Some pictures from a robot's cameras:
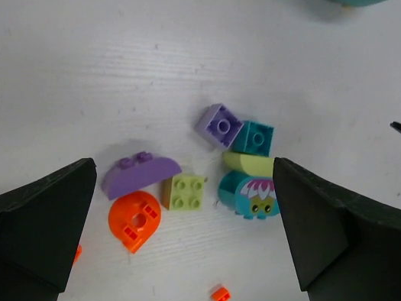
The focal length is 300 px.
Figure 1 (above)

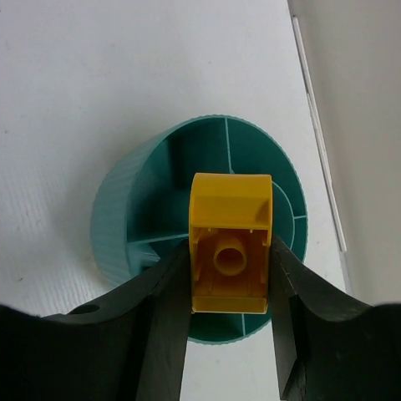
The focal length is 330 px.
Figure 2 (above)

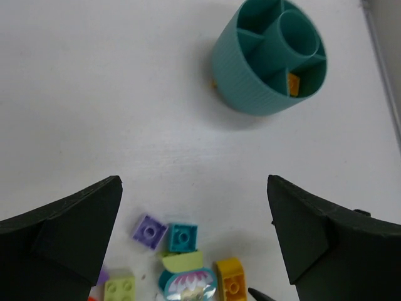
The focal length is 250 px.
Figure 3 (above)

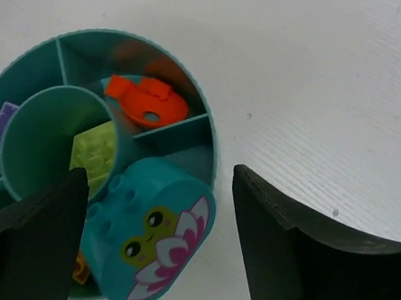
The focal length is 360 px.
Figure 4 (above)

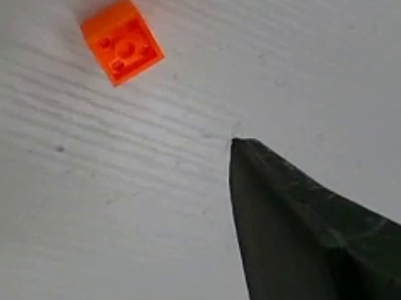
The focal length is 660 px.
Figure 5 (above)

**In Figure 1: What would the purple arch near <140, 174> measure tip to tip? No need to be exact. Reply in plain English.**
I'd say 64 mm.

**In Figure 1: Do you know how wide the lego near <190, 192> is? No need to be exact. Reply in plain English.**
Probably around 38 mm.

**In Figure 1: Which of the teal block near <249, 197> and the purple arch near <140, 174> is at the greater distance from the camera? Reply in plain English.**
My answer is the teal block.

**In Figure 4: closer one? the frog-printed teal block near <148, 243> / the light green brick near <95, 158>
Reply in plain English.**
The frog-printed teal block is nearer the lens.

